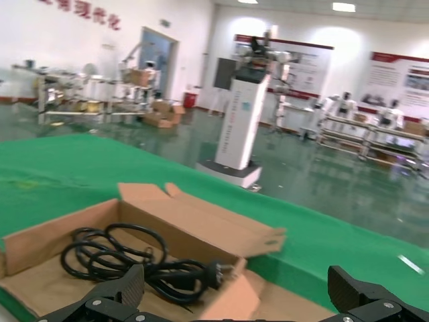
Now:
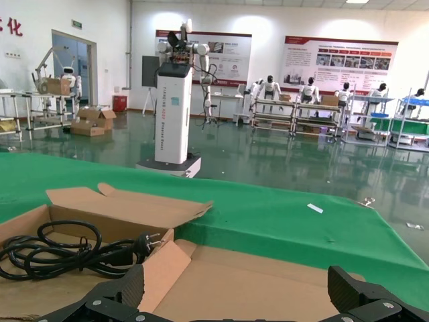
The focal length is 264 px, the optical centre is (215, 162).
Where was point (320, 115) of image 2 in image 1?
[398, 143]
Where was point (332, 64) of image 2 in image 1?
[423, 87]
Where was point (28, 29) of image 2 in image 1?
[124, 25]
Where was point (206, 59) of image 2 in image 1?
[284, 67]
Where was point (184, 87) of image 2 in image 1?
[257, 93]
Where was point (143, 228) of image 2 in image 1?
[212, 250]
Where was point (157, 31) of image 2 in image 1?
[237, 35]
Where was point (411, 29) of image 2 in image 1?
out of view
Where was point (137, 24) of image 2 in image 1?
[219, 27]
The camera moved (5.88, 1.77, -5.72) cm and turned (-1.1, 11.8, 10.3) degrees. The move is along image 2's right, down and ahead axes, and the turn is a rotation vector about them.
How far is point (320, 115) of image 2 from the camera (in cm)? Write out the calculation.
Same point in image 1: (398, 143)
Lens distortion: small
Corrected for the turn = (398, 143) rotated by (1.1, -11.8, -10.3) degrees = (321, 116)
Disparity in x = 321 − 320 = 1 px, too small to triangulate
Estimated depth ≈ 588.7 cm
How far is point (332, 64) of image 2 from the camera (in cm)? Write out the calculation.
Same point in image 1: (423, 87)
Lens distortion: small
Corrected for the turn = (423, 87) rotated by (1.1, -11.8, -10.3) degrees = (333, 63)
Disparity in x = 333 − 332 = 1 px, too small to triangulate
Estimated depth ≈ 599.7 cm
